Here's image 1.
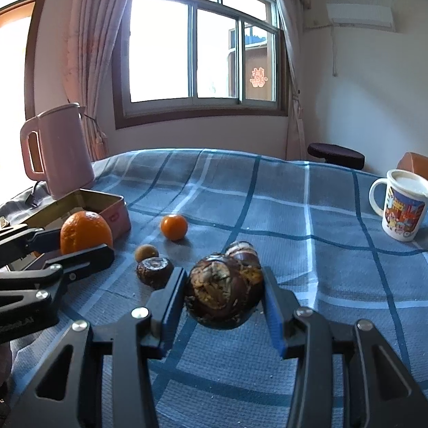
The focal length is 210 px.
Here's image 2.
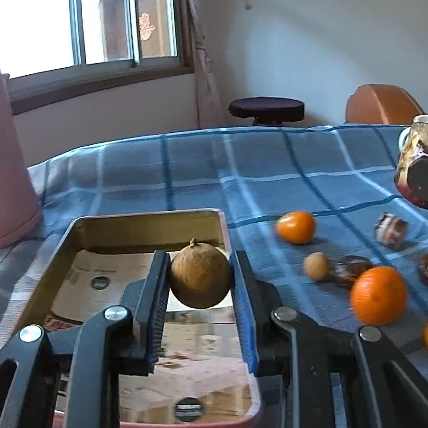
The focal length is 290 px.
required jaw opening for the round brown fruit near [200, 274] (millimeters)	24
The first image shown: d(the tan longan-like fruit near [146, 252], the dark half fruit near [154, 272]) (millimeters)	34
